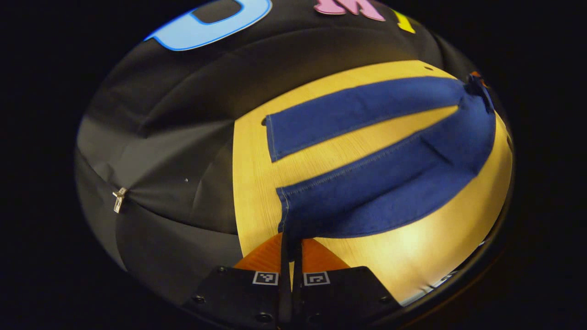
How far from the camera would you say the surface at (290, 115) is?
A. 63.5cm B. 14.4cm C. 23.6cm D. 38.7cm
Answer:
D
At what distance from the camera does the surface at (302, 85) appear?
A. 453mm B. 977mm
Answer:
A
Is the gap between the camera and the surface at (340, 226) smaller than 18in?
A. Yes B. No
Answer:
A
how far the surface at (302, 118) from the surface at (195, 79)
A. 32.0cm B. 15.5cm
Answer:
A
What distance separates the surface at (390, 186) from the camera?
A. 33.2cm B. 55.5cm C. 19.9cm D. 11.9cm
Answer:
C
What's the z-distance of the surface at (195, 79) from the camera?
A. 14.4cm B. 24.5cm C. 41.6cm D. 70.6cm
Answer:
B
